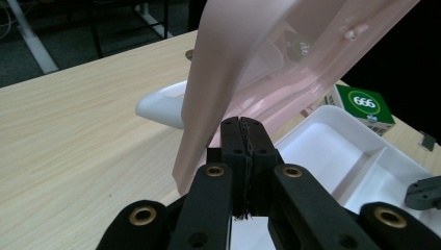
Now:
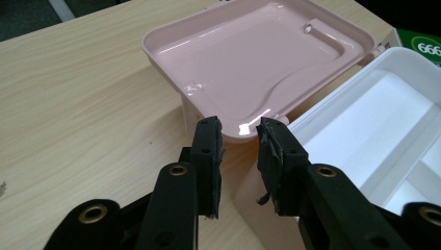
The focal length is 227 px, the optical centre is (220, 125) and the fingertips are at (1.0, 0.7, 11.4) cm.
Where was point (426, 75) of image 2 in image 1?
[354, 128]
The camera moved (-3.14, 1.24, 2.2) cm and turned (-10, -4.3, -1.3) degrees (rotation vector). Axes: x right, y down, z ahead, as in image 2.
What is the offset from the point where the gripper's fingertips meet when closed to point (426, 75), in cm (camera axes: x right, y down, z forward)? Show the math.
Match in image 1: (354, 128)
Lens distortion: small
Without the rotation = (354, 128) rotated by (10, 4.3, 1.3) degrees = (380, 91)
Parallax in x = 380 - 426 = -46 px
Pixels from centre = 380 - 220 = 160 px
Depth = (focal length · move right - pixels from centre · move ahead) / parallax = (227 · (-3.14) - 160 · 2.2) / (-46) = (-712.78 - 352) / (-46) = -1064.78 / (-46) = 23.1 cm
Right of the camera ≈ 21.3 cm
Down from the camera ≈ -5.1 cm
From the fingertips = (right, down, depth) - fingertips = (21.3, -5.1, 23.1) - (1.0, 0.7, 11.4) = (20.3, -5.8, 11.7) cm
Would closing now pinch that exact spot? no
